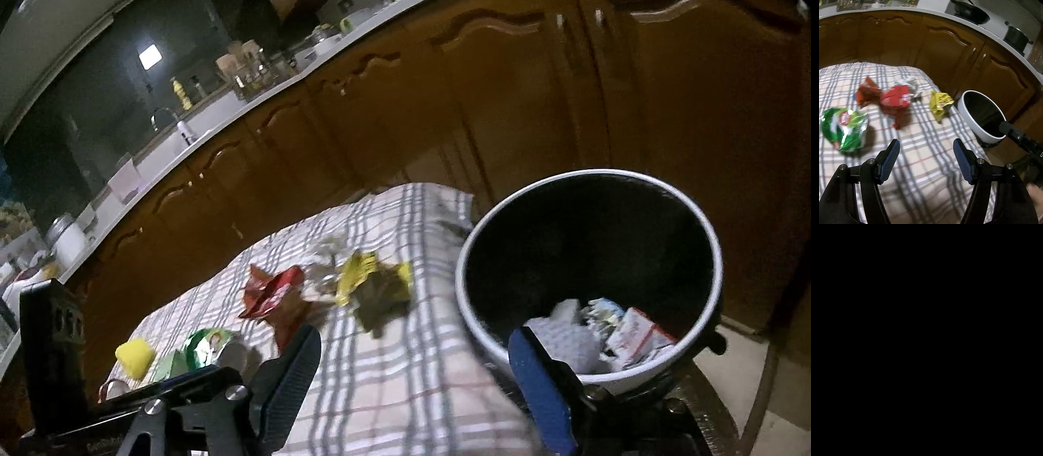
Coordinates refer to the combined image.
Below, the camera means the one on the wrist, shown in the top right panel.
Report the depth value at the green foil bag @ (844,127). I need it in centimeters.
12.0 cm.

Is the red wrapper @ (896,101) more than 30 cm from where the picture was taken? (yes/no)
No.

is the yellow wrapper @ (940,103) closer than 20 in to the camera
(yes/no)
Yes.

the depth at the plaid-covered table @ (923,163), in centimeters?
16.4 cm.

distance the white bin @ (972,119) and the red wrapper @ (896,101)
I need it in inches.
7.3 in.

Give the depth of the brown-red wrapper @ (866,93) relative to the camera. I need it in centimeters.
19.1 cm.

